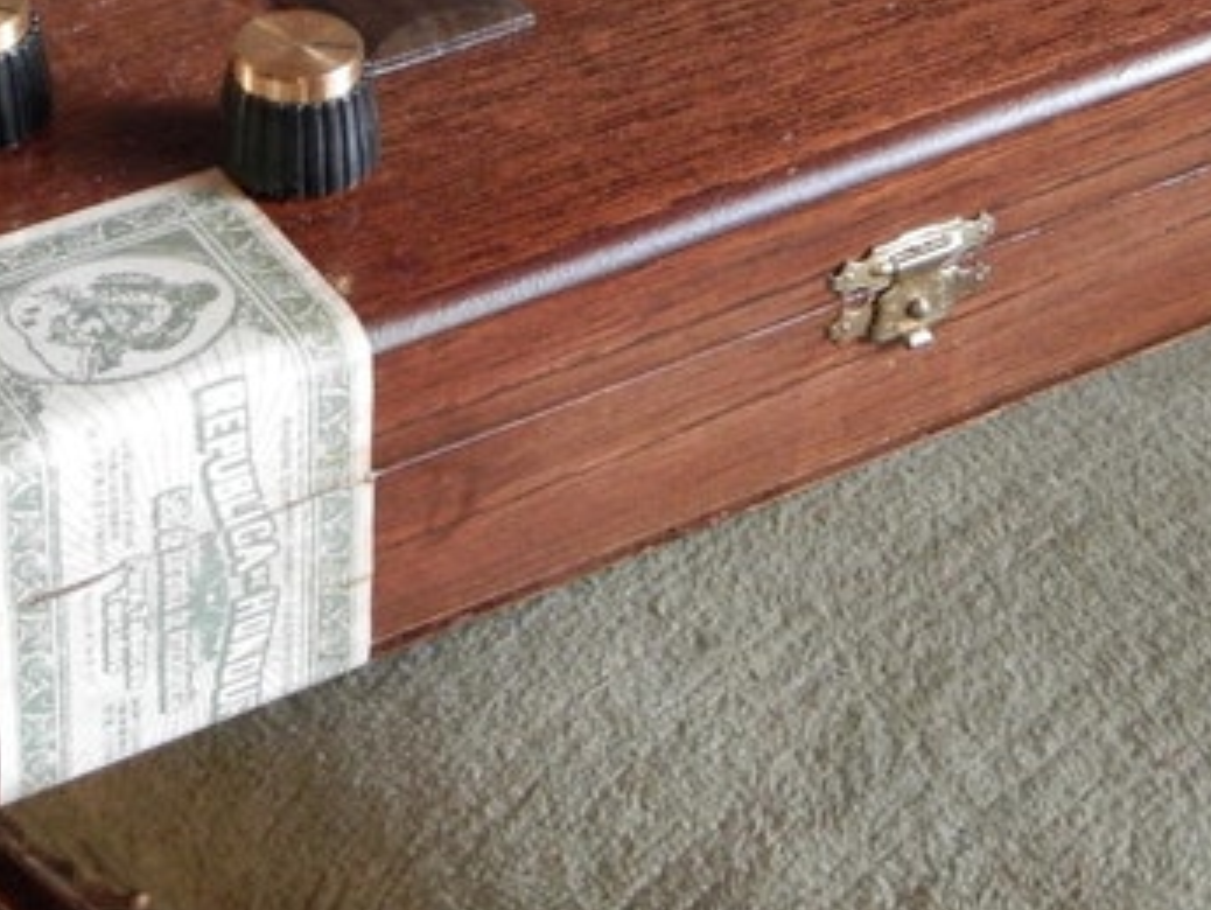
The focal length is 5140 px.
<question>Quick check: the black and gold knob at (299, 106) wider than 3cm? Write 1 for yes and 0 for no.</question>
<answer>0</answer>
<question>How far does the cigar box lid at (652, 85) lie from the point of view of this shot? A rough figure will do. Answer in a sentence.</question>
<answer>It's about 58cm away.</answer>
